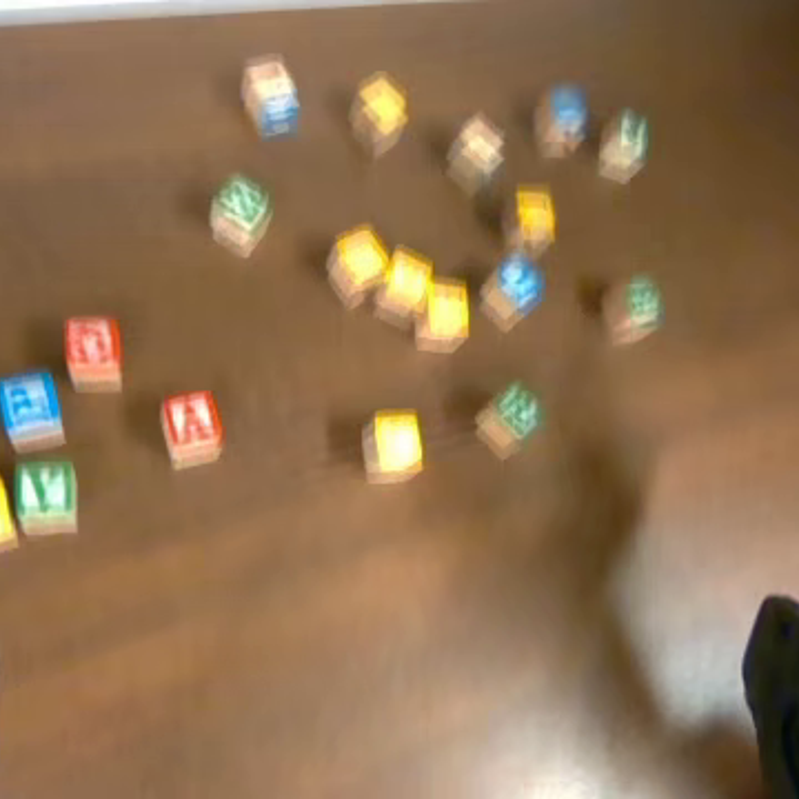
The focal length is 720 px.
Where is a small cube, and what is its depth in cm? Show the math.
Pixel: (27, 389)
Opposite edges: (24, 376), (38, 450)
Apparent size = √((38 - 24)² + (450 - 376)²) = 75 px
True size ≈ 4.7 cm
Depth = focal length × true size / apparent size = 720 × 4.7 / 75 = 45.1 cm
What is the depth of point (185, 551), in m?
0.45
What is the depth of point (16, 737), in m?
0.39
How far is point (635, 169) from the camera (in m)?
0.67
